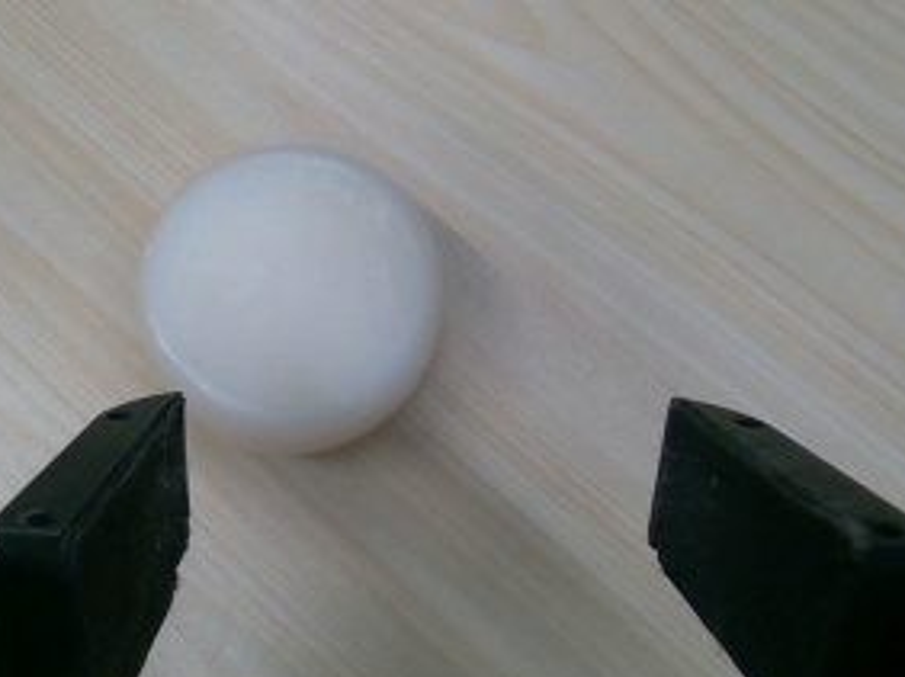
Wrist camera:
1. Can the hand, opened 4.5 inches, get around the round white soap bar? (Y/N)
Y
